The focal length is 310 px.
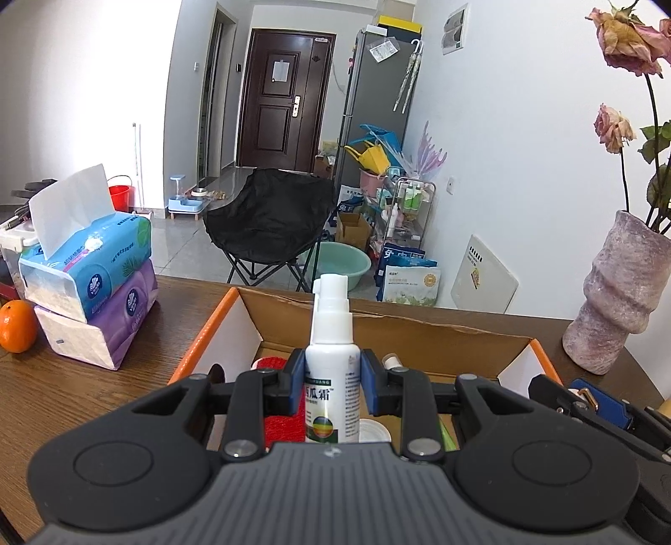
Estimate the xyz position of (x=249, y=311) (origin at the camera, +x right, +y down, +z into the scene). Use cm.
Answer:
(-8.6, 3.2, 30.9)

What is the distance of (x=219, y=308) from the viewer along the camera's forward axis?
0.858 feet

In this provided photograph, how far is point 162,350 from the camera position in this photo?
29.5cm

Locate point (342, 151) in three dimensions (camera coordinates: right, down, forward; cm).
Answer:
(7.5, -115.5, 266.7)

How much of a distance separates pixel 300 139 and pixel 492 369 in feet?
14.453

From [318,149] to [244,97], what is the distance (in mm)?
1332

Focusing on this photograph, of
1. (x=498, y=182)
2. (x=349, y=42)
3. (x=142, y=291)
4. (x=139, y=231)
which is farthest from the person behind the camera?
(x=349, y=42)

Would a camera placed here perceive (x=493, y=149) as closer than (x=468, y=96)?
Yes

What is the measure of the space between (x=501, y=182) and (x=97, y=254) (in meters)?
1.309

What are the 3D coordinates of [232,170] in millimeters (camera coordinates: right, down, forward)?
(-1393, -1490, 3956)

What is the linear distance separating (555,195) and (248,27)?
14.480ft

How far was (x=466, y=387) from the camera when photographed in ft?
0.287

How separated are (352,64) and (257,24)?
88.58 inches

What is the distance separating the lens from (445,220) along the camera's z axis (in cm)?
163.7

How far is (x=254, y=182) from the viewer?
152.7 cm

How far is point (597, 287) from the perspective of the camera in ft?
1.097

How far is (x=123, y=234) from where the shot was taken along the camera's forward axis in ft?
0.861

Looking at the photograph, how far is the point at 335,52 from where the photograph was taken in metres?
3.472

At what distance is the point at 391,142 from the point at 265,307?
87.90 inches

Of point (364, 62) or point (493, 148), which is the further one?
point (364, 62)

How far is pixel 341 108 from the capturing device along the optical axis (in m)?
3.915

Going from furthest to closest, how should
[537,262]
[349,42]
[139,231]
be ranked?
[349,42]
[537,262]
[139,231]

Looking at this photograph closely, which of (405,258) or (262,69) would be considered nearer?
(405,258)
